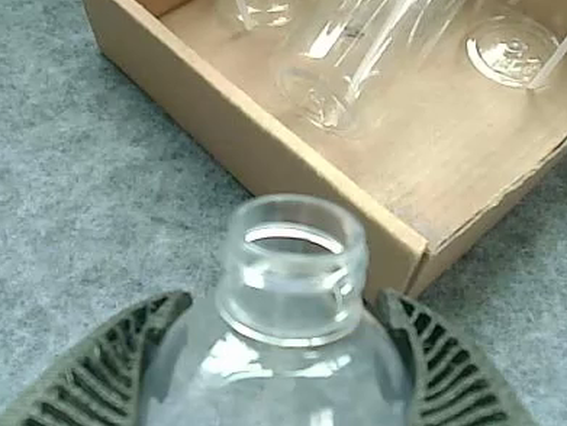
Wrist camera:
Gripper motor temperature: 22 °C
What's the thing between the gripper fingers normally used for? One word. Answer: Storage
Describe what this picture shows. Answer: A gripper with dark ribbed fingers holds a clear, uncapped bottle over a grey surface, next to an open cardboard box with clear containers in it.
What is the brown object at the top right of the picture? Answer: An open cardboard box
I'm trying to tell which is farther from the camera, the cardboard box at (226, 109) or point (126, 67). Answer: point (126, 67)
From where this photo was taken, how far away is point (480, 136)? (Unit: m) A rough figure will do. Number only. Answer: 0.24
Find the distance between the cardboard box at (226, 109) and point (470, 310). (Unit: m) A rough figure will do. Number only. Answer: 0.10
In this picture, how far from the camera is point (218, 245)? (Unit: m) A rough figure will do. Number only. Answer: 0.21
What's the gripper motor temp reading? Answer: 22 °C
